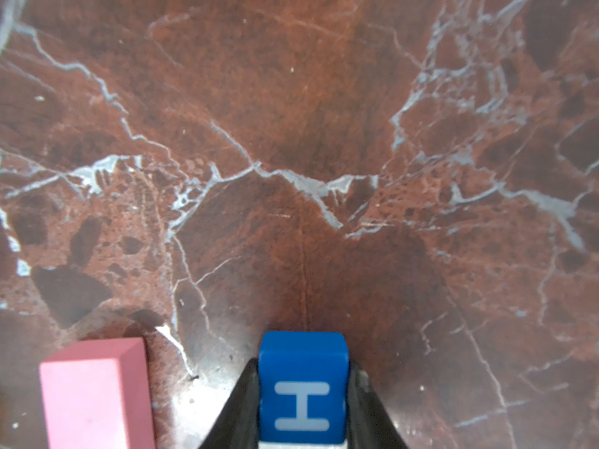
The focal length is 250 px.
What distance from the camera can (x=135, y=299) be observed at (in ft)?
0.329

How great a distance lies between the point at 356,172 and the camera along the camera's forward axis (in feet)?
0.308

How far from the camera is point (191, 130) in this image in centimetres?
9.6

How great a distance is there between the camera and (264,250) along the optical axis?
0.097 meters

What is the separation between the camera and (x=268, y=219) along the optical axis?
0.096 meters

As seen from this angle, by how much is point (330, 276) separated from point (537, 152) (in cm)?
8.6

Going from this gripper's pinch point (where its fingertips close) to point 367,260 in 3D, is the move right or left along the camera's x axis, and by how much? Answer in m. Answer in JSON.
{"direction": "right", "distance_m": 0.026}

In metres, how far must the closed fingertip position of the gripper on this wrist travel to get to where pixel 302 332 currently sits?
0.013

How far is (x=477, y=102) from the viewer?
3.58 inches

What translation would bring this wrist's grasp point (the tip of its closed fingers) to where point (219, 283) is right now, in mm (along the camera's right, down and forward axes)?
(-30, -30, 4)

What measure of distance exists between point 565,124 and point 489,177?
31mm

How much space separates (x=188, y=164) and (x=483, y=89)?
0.363 ft

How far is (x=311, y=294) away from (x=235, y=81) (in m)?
0.080

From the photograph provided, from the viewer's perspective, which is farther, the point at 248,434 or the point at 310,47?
the point at 310,47

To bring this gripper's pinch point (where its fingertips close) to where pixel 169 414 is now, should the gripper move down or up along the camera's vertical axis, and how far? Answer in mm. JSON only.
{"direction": "down", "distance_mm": 21}

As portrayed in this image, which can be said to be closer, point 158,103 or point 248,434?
point 248,434

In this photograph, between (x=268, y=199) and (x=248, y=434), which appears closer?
(x=248, y=434)

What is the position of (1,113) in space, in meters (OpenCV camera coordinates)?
(-0.116, -0.040, 0.099)

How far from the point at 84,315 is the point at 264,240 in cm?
7.8

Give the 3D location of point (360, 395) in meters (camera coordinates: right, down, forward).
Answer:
(0.018, 0.047, 0.074)

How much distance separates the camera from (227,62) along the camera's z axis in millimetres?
94

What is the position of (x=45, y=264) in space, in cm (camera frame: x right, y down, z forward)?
(-10.1, 1.5, 10.1)

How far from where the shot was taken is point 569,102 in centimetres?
9.0

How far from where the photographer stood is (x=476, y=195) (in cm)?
9.3

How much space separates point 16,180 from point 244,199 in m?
0.091
